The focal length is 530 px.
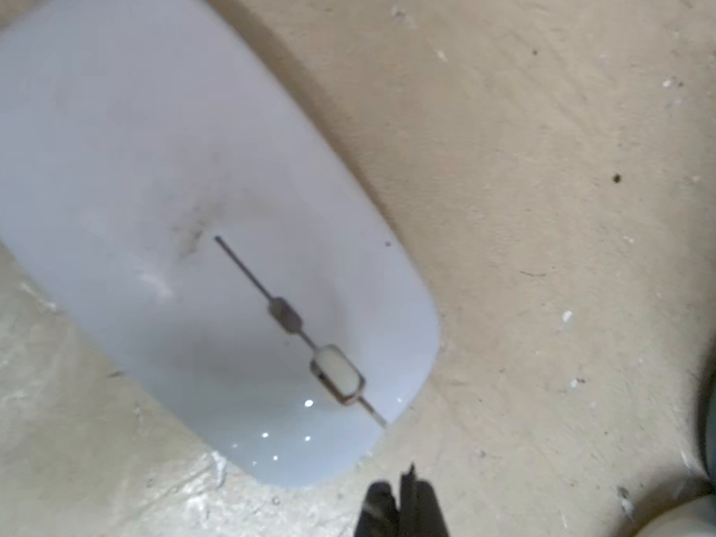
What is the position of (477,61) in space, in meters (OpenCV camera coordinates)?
(0.033, -0.053, 0.137)

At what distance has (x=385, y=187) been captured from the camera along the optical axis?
13.6cm

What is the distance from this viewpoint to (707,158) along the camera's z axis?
163 millimetres

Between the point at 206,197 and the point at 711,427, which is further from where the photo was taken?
the point at 711,427

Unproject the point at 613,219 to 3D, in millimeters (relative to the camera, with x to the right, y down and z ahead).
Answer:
(79, -14, 156)

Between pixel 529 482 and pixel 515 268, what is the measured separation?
62 millimetres

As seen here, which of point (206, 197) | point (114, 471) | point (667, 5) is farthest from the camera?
point (667, 5)

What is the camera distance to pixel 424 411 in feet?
0.49

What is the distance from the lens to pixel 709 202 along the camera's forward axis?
16.5 centimetres

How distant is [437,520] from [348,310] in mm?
44

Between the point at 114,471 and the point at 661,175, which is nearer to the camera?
the point at 114,471

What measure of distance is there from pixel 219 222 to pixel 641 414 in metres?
0.15

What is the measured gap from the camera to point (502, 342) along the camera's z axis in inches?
6.01

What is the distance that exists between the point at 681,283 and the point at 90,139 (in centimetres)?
17.1

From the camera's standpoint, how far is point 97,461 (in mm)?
129

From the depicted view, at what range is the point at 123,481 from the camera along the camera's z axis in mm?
131

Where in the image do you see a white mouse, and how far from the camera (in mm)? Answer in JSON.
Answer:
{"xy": [185, 230], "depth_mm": 103}

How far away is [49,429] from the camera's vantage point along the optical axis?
125 mm
